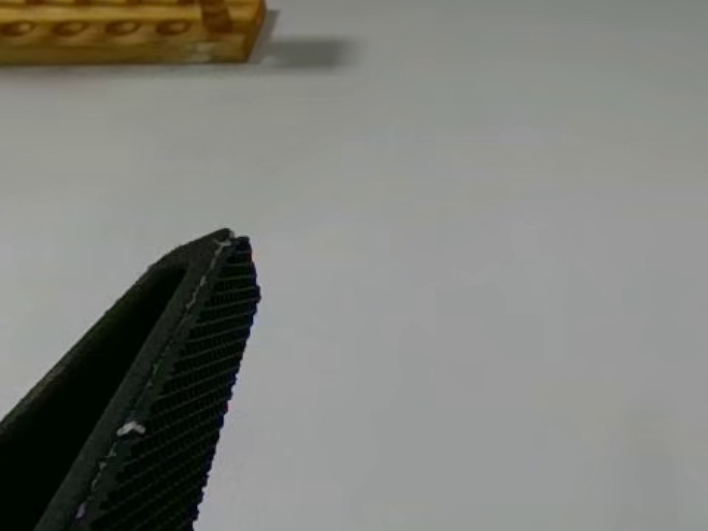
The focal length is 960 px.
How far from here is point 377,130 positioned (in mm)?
528

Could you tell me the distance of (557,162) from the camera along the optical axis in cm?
49.2

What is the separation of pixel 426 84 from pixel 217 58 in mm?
127

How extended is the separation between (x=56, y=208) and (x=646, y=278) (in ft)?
0.89

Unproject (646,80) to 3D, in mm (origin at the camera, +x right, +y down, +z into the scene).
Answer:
(176, -112, 558)

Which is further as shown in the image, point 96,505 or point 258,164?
point 258,164

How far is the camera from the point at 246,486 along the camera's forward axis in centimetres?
32.1

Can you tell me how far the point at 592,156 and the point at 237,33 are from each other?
23.4cm

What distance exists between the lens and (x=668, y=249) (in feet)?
1.42

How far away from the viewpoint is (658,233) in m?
0.44

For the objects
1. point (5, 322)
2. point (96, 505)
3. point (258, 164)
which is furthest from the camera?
point (258, 164)

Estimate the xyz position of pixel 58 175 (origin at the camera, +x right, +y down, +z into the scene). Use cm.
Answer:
(-13.8, -4.3, 49.8)

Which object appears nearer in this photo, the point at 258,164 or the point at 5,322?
the point at 5,322

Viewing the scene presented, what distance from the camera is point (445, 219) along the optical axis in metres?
0.46

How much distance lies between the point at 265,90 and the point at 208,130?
5.2 cm

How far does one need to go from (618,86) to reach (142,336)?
495 millimetres

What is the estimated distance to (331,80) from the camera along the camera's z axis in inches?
22.67

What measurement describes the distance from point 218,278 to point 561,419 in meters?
0.26

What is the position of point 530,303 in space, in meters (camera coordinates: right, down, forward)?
(0.076, 0.016, 0.406)

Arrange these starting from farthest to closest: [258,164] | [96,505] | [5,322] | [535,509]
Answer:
[258,164]
[5,322]
[535,509]
[96,505]

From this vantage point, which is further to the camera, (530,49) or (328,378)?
(530,49)

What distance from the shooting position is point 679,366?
0.37m

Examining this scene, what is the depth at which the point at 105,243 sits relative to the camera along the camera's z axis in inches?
17.59
